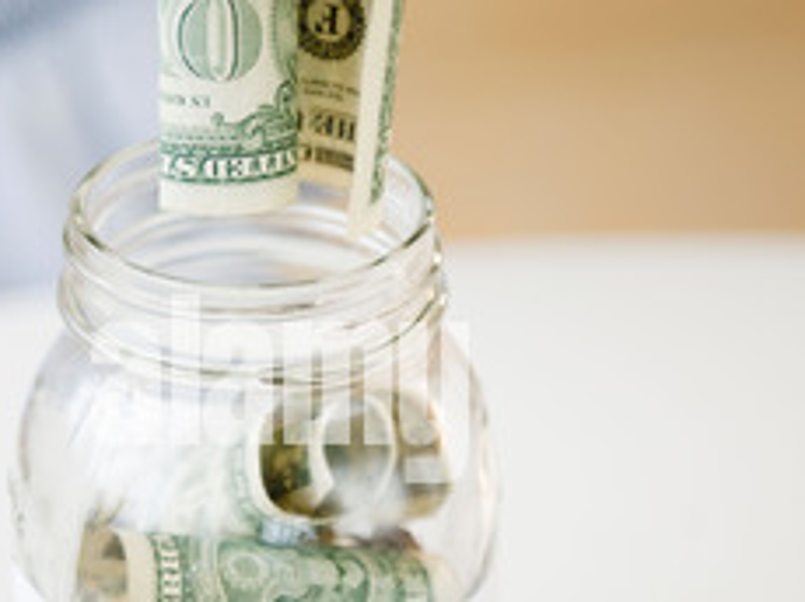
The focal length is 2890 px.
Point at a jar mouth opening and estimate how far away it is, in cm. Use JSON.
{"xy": [243, 243], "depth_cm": 61.8}
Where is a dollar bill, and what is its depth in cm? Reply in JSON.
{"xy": [222, 36], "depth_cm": 52.6}
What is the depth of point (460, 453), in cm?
56.5
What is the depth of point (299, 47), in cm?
55.4
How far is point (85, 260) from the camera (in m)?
0.54
